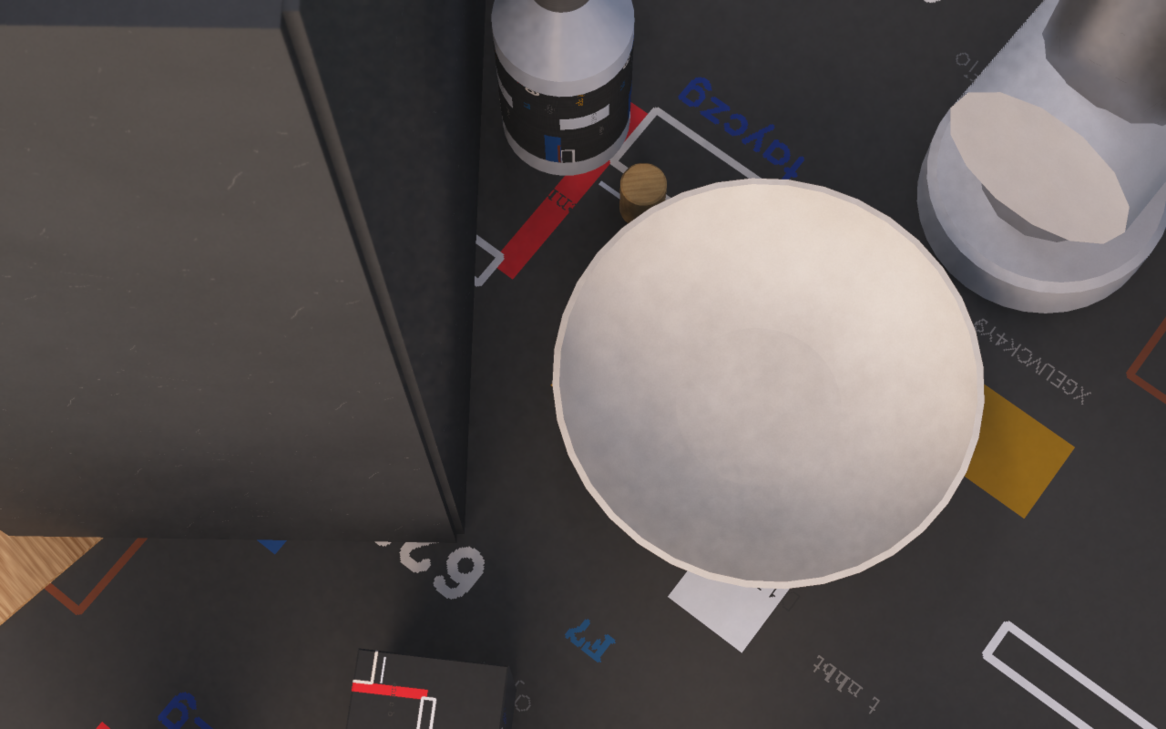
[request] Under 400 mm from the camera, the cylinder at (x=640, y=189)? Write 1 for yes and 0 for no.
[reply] 0
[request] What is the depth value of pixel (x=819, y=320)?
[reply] It's about 837 mm away.
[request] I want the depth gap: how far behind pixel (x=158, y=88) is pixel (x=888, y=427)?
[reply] Around 437 mm deeper.
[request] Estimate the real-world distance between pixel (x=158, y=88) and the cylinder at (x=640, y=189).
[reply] It comes to 471 mm.
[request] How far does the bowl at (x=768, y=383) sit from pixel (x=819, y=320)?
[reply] approx 40 mm
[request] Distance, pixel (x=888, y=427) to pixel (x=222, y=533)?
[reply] About 313 mm.
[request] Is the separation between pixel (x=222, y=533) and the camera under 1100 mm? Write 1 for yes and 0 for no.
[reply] 1
